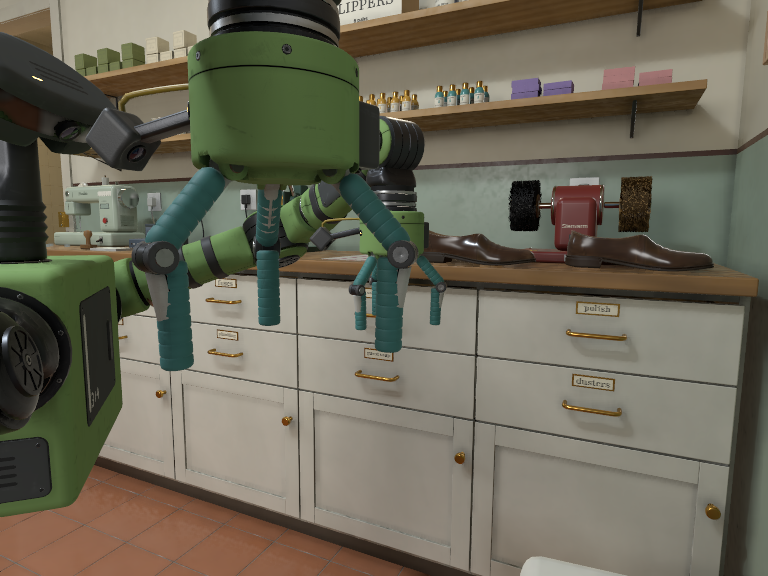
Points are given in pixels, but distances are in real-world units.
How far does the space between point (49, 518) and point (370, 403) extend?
1211 mm

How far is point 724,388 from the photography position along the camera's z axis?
0.961 meters

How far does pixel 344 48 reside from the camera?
1.676 meters

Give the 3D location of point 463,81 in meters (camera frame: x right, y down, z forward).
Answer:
(0.262, -0.681, 1.609)

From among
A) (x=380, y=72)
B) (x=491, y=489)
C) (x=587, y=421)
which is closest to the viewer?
(x=587, y=421)

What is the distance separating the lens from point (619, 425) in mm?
1051

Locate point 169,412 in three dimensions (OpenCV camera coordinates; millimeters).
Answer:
(-730, 424, 1661)

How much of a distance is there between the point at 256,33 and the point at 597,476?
115.8cm

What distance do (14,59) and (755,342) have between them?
131.2cm

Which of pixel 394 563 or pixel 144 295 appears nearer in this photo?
pixel 144 295

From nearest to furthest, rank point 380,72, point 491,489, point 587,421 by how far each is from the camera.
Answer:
1. point 587,421
2. point 491,489
3. point 380,72

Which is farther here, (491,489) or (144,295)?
(491,489)

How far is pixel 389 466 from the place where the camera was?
1.318m

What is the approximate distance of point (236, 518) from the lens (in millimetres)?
1632

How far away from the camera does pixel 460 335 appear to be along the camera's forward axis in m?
1.184

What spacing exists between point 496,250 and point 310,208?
0.586 m

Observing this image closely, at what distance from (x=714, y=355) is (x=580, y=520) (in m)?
0.472

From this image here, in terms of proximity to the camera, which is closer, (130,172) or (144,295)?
(144,295)

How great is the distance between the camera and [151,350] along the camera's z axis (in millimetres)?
1667

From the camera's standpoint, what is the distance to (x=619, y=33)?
55.25 inches

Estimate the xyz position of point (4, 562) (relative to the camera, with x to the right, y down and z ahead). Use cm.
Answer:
(-109.8, 79.4, 141.2)

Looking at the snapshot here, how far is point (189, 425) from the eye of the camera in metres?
1.636

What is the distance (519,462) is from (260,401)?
77.6 centimetres
